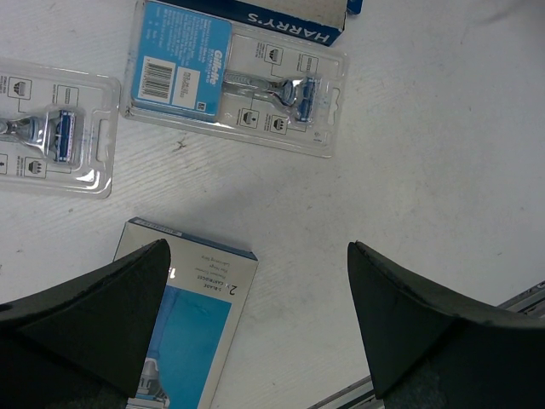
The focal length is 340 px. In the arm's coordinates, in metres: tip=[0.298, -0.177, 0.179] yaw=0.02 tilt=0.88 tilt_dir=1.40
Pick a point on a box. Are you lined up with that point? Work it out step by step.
Box: pixel (210, 277)
Where the gripper would land if lowered straight down: (228, 222)
Error right in the image ≈ -0.018 m
Error up in the image ≈ -0.043 m
Image right, in the arm's axes = (cos(yaw), sin(yaw)) = (cos(0.02), sin(0.02)) = (1.000, 0.020)
Image up, in the arm's axes = (-sin(yaw), cos(yaw)) = (-0.020, 1.000)
Move = error right × image right + error up × image up = -0.018 × (1.000, 0.020) + (-0.043) × (-0.020, 1.000) = (-0.017, -0.043) m
Target = tip + move = (0.298, -0.177) + (-0.017, -0.043) = (0.281, -0.220) m
Length of the move = √((-0.017)² + (-0.043)²) = 0.046 m
Lined up (within 0.02 m)? 0.046 ≥ 0.02, so no
